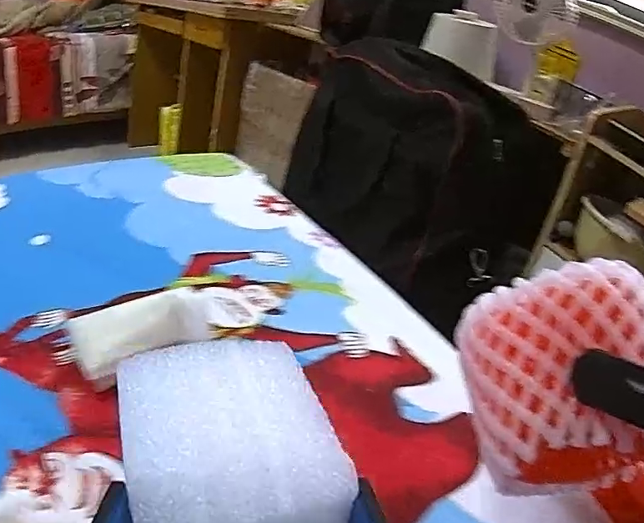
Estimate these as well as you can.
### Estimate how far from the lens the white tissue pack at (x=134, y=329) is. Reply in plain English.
Estimated at 0.237 meters.

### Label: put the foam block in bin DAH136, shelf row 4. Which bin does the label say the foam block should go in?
Bin DAH136

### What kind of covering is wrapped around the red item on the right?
It is covered by a pale pink net with a diamond-shaped mesh pattern.

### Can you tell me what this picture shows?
A gripper holds a white foam block over a table with a colorful cartoon-print cover, with a red item in pink netting to the right and a large black bag, a fan and wooden furniture in the background.

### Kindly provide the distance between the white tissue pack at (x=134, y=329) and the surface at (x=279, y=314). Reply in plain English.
Roughly 0.102 meters in a straight line.

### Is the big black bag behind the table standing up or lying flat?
Standing upright

